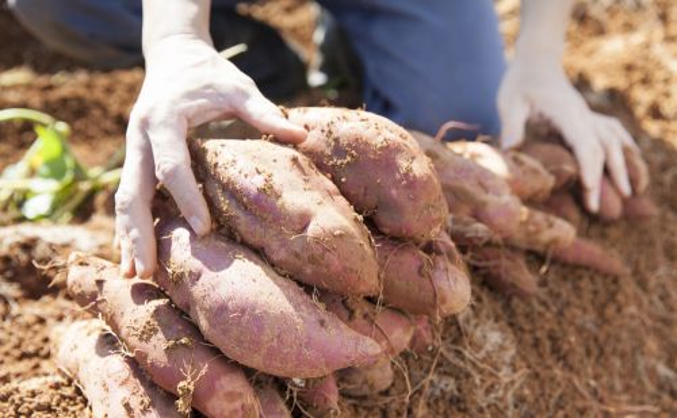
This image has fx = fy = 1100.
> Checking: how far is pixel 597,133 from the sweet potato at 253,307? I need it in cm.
47.3
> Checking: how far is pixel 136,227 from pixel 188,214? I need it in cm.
4.1
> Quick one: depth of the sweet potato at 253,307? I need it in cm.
79.9
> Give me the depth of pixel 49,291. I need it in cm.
101.5
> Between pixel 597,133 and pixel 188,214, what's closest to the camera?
pixel 188,214
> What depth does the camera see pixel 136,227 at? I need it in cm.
82.9
